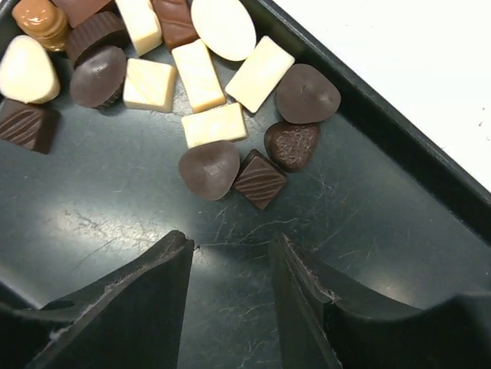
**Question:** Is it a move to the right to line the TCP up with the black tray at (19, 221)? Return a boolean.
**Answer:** False

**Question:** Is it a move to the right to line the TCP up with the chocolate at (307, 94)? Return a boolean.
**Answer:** True

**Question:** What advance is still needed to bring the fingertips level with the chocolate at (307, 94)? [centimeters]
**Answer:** 8.2cm.

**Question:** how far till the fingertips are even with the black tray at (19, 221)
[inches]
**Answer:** 1.8in.

